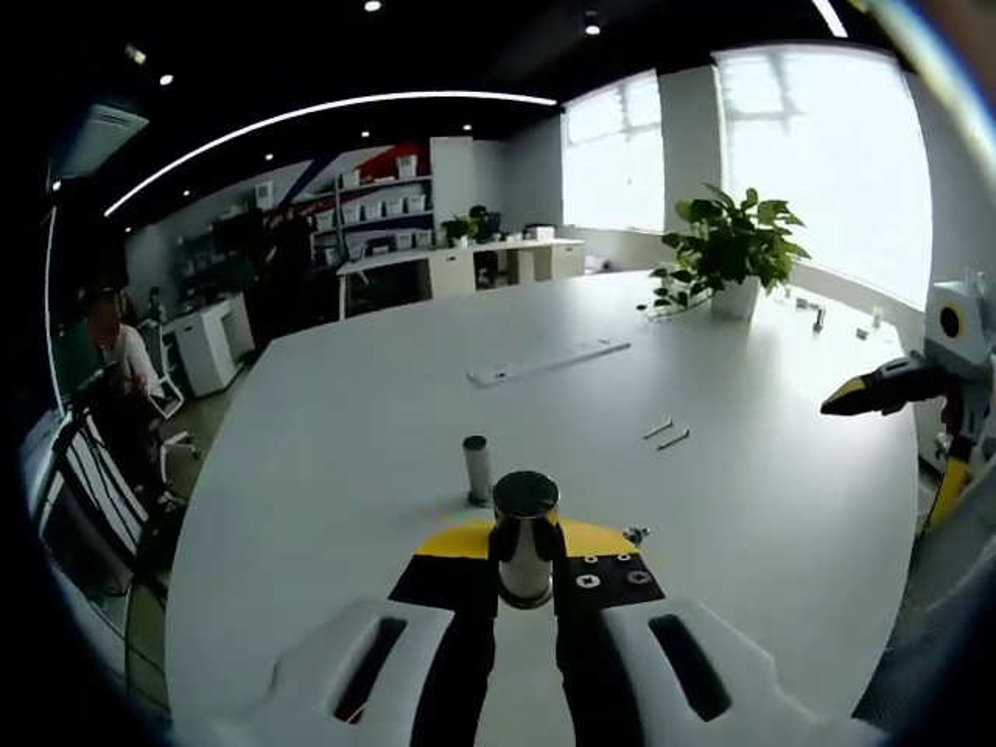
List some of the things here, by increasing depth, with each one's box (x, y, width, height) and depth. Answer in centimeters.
green potted plant: [652, 184, 157, 135]; 63.7 cm
white desk: [336, 240, 248, 81]; 277.6 cm
green potted plant: [442, 216, 37, 31]; 308.7 cm
white storage box: [397, 154, 20, 25]; 417.0 cm
white storage box: [414, 230, 20, 17]; 477.9 cm

